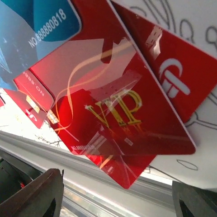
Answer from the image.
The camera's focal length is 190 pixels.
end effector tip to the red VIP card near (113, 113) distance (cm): 4.2
